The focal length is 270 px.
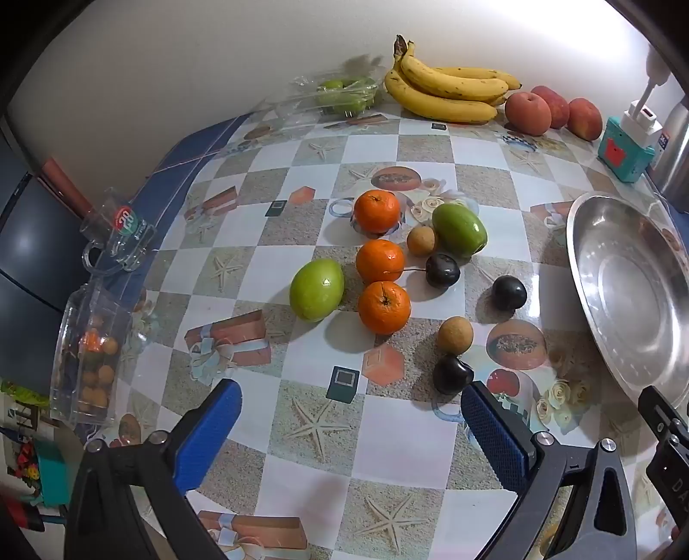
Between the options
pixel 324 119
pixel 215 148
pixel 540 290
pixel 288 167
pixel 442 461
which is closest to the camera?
pixel 442 461

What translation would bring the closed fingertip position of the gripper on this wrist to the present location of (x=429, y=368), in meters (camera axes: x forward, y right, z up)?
(0.043, 0.056, -0.010)

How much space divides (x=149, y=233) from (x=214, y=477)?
1.125 ft

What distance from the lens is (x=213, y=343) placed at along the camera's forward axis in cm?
21.6

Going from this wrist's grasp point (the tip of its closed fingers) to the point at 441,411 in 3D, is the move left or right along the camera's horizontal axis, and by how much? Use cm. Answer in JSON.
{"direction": "right", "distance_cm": 6.2}

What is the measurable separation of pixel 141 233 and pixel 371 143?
0.342m

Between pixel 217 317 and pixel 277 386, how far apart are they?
9.3 cm

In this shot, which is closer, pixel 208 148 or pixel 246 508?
pixel 246 508

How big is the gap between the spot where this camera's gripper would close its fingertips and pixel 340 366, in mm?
57

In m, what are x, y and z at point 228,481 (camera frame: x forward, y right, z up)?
(0.162, -0.097, -0.143)

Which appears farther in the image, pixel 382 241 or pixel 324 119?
pixel 324 119

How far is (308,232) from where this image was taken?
0.246 meters

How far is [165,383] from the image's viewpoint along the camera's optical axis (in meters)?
0.210

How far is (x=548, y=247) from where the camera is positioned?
0.190 metres

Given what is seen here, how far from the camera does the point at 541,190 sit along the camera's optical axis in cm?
21.3

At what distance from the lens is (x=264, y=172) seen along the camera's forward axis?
0.301 meters

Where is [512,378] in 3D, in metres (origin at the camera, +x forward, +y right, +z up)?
(0.157, 0.116, -0.053)

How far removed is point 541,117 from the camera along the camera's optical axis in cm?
21.9

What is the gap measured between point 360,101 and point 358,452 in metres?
0.418

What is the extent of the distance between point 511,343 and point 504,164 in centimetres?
20.8

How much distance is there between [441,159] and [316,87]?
0.300 metres

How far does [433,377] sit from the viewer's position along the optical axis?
162 mm

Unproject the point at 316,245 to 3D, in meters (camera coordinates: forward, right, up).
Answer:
(0.237, -0.030, 0.053)

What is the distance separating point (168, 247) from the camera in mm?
292

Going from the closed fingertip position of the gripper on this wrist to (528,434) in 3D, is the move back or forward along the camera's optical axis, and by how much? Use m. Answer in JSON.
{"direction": "back", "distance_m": 0.069}

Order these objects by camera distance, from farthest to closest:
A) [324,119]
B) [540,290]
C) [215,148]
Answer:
[215,148] → [324,119] → [540,290]

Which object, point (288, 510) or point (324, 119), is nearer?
point (288, 510)
